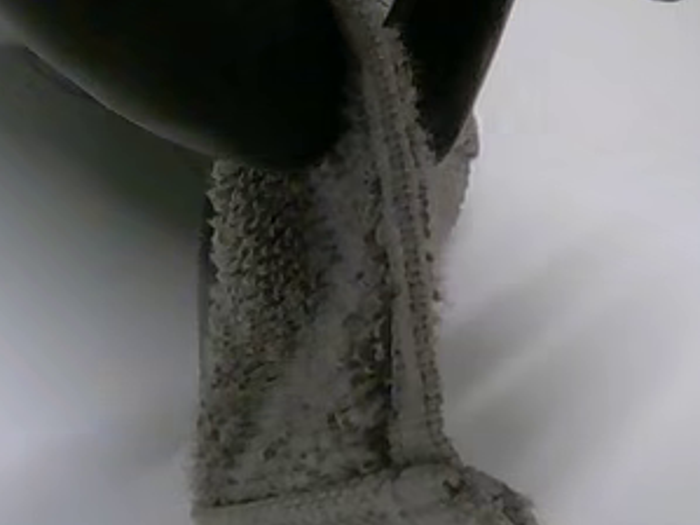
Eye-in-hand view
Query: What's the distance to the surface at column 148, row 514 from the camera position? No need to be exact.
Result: approx. 0.27 m
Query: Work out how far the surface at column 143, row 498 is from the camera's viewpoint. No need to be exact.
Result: approx. 0.27 m
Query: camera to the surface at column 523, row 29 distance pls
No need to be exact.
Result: approx. 0.45 m
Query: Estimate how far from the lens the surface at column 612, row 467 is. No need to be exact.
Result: approx. 0.34 m
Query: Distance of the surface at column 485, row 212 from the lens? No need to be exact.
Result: approx. 0.38 m
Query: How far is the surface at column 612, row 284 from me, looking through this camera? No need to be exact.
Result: approx. 0.39 m
